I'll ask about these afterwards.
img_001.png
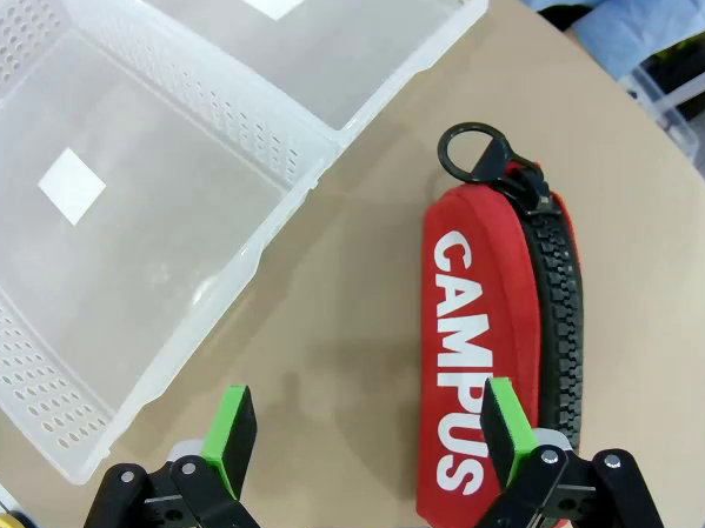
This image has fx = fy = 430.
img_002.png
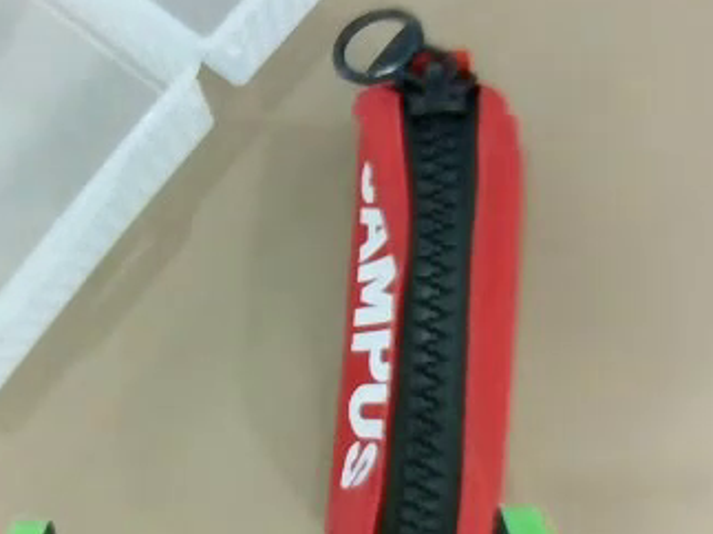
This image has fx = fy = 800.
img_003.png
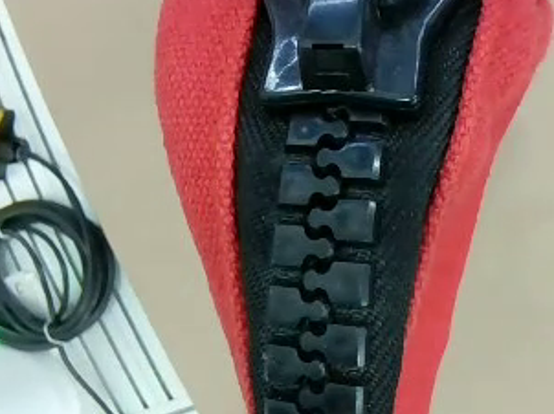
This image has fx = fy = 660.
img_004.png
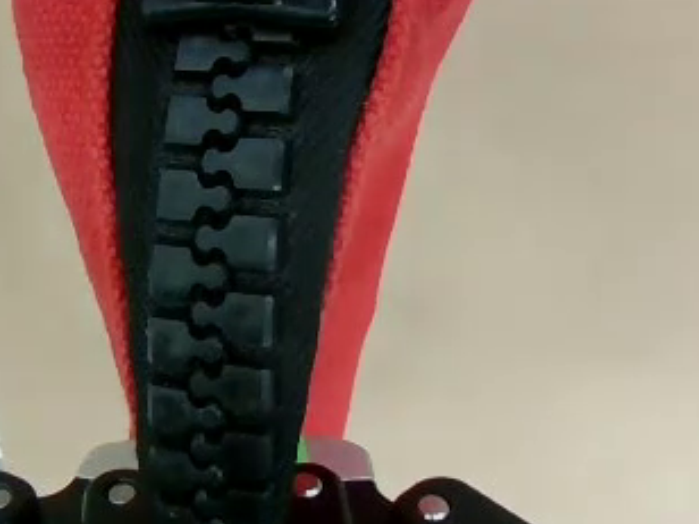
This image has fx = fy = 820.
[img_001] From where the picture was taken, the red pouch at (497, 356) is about twenty centimetres away.
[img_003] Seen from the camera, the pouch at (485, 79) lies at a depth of nine centimetres.
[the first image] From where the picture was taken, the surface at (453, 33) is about twenty-three centimetres away.
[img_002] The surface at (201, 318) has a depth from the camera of thirty-nine centimetres.
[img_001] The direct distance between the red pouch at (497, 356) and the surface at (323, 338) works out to eleven centimetres.
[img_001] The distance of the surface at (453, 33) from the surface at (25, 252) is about thirty-two centimetres.
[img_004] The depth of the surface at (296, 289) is eight centimetres.
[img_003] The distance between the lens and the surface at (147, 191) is forty-seven centimetres.
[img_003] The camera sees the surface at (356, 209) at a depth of eight centimetres.
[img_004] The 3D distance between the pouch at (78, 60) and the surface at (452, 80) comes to thirty-two centimetres.
